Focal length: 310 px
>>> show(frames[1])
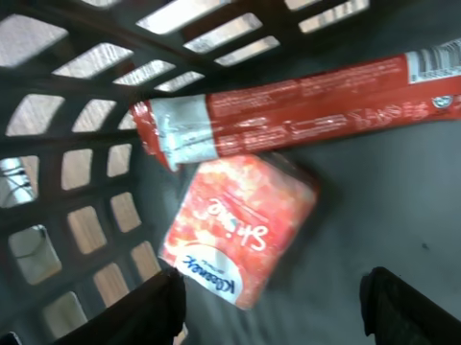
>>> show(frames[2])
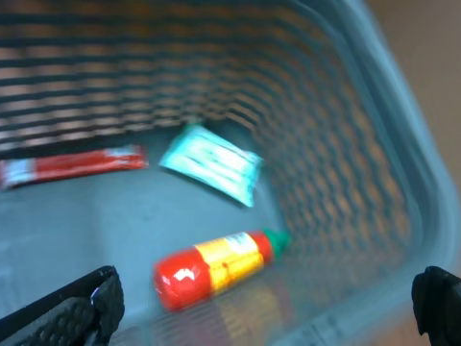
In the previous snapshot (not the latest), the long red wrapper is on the right.
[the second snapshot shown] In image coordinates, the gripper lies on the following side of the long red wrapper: right.
